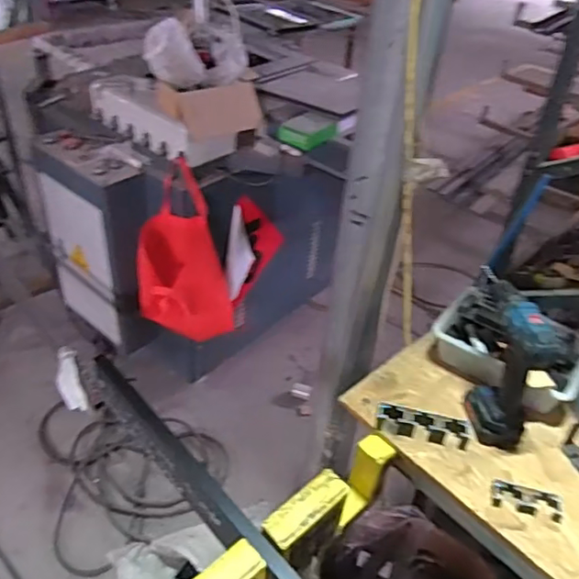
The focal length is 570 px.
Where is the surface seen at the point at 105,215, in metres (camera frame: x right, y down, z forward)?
(-0.487, -0.198, 1.518)

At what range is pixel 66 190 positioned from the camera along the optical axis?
1.58 meters

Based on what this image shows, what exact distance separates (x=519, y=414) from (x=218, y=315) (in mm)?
964

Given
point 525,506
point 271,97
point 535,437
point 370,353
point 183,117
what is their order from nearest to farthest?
1. point 525,506
2. point 535,437
3. point 370,353
4. point 183,117
5. point 271,97

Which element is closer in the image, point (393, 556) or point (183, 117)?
point (393, 556)

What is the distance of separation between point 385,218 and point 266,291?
3.986ft

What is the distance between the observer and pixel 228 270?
1.72m

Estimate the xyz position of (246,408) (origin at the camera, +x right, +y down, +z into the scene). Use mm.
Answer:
(-166, 459, 2226)

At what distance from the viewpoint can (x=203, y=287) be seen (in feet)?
5.08

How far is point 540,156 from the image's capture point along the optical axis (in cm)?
87.8

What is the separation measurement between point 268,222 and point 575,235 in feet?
2.98

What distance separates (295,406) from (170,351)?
47.3 centimetres

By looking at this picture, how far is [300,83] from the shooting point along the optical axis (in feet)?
5.52

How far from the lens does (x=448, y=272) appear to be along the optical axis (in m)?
2.64

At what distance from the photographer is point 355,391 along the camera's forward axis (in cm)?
93.0

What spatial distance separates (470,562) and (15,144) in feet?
7.47

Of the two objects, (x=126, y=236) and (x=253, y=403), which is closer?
(x=126, y=236)

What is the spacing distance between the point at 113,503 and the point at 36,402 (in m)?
0.47

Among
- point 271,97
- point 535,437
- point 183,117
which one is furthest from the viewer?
point 271,97

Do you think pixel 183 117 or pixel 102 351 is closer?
pixel 183 117

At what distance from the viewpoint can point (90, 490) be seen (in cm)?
176.7

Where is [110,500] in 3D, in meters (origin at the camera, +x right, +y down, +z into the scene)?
(-0.535, 0.631, 1.750)

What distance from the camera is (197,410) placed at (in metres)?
2.10
